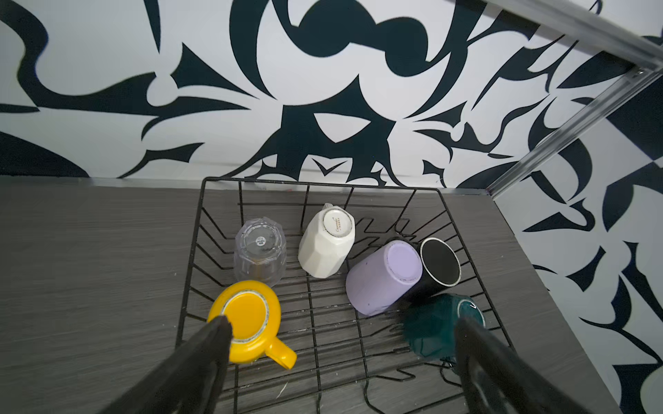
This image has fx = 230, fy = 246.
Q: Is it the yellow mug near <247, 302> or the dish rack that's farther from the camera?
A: the dish rack
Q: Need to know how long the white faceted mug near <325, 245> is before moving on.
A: 11.8 cm
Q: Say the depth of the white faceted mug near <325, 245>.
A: 32.7 cm
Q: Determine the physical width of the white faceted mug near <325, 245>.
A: 7.1 cm
